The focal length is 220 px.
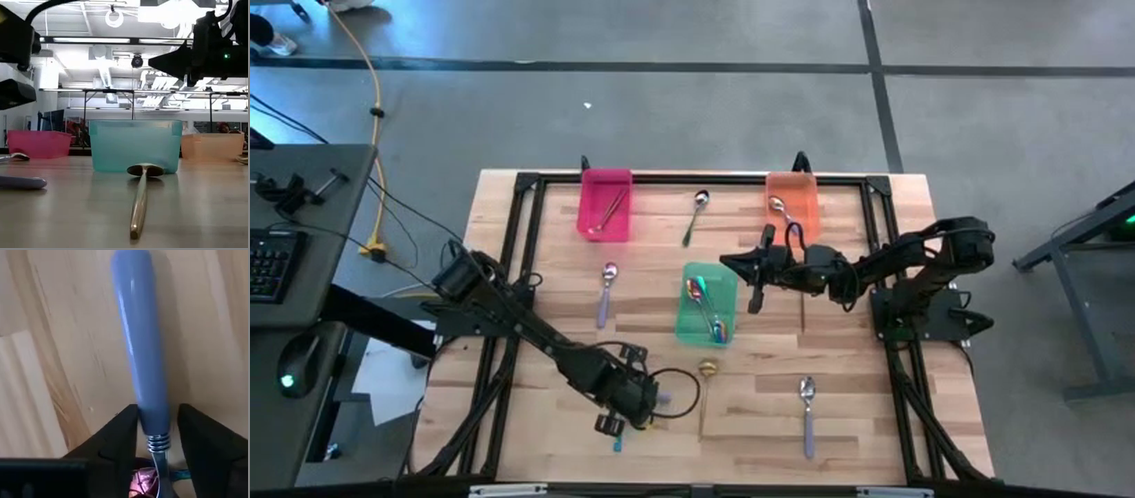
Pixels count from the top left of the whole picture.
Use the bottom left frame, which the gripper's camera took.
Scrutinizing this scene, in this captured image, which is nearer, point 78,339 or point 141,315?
point 141,315

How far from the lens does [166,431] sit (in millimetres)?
96

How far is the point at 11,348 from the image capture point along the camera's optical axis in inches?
4.42

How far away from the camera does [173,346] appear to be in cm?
10.1

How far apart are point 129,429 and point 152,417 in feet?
0.062

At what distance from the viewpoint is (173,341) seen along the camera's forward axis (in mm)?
101

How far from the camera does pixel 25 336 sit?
0.111 metres

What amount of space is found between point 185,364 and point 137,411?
31mm

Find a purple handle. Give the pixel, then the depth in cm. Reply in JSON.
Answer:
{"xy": [143, 332], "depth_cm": 8.6}

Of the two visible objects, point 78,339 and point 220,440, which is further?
point 78,339

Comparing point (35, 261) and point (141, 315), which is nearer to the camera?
point (141, 315)

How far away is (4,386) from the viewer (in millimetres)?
115

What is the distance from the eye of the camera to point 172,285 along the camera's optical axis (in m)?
0.098

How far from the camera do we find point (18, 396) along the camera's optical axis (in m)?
0.115

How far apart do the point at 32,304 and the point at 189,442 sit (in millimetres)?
93

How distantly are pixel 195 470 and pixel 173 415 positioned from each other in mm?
29

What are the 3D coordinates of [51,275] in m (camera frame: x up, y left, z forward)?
(0.045, 0.033, 0.105)

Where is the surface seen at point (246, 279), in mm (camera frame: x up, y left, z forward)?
(41, -53, 93)
